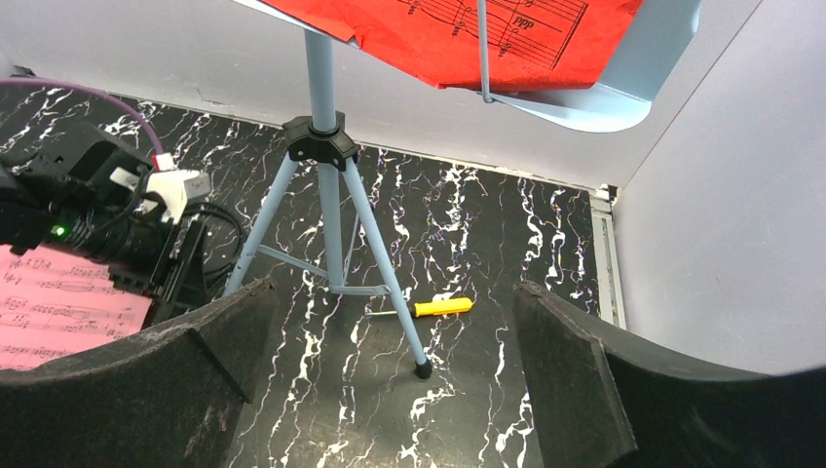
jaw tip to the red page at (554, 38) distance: 11.0 cm.
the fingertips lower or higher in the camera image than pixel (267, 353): Higher.
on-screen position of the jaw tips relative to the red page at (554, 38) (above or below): Below.
